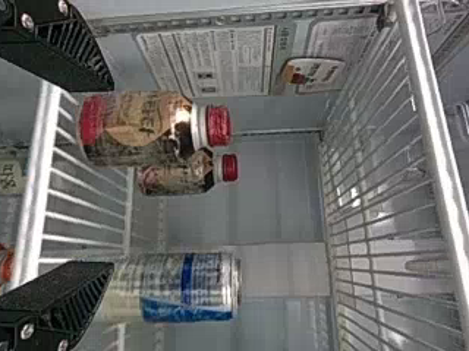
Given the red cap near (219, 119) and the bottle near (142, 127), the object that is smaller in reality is the red cap.
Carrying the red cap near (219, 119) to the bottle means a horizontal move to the left in the frame.
